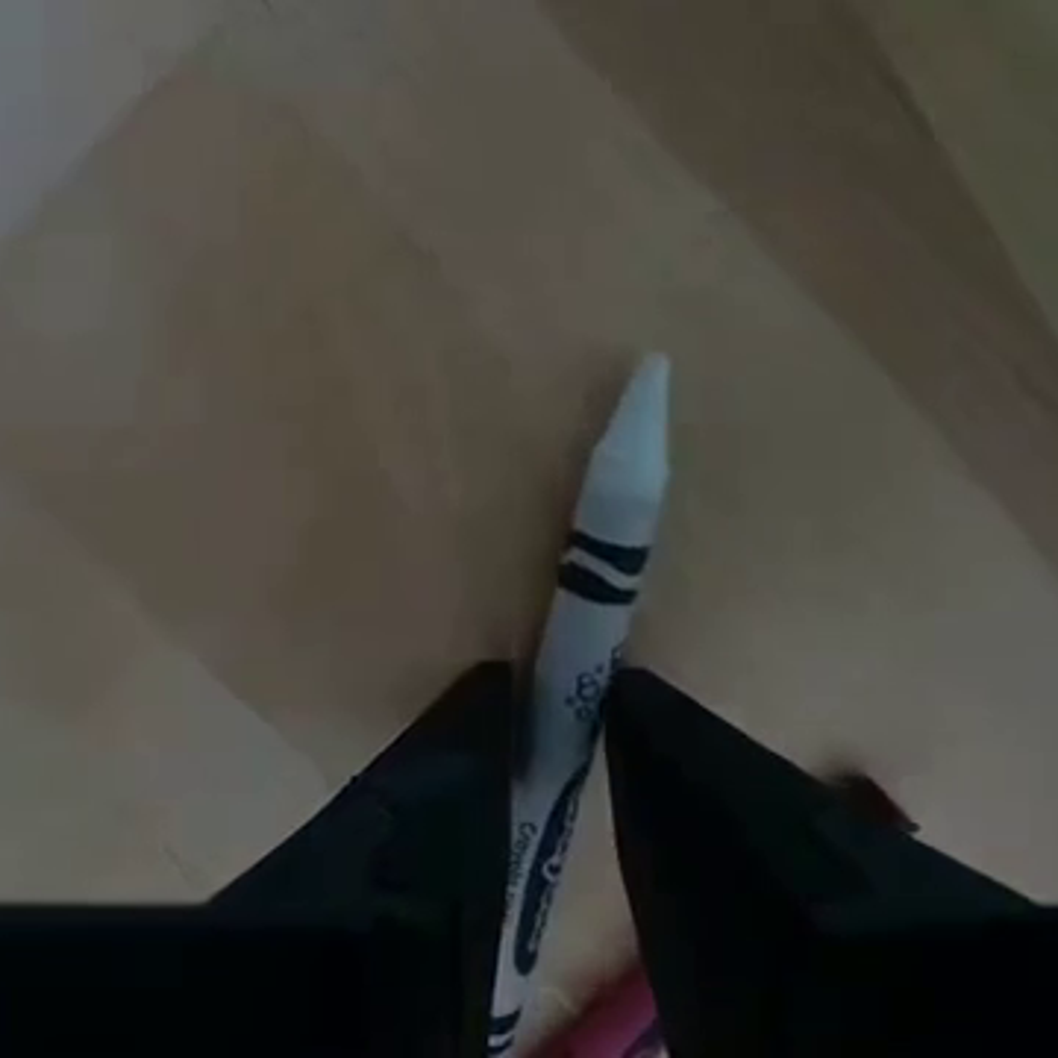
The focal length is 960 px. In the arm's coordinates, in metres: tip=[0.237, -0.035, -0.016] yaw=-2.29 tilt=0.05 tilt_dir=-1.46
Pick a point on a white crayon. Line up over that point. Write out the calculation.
White crayon: pixel (624, 483)
Spot straight below the gripper: (565, 698)
Error right in the picture ≈ 0.004 m
Error up in the picture ≈ 0.027 m
Picture right, in the arm's axes = (cos(yaw), sin(yaw)) = (cos(-2.29), sin(-2.29)) = (-0.659, -0.752)
Picture up, in the arm's axes = (-sin(yaw), cos(yaw)) = (0.752, -0.659)
Move = error right * picture right + error up * picture up = 0.004 * (-0.659, -0.752) + 0.027 * (0.752, -0.659) = (0.018, -0.021) m
New position = tip + move = (0.237, -0.035) + (0.018, -0.021) = (0.255, -0.056) m
Length of the move = sqrt(0.018^2 + (-0.021)^2) = 0.028 m
Lined up before moving (within 0.02 m)? 0.028 >= 0.02, so no
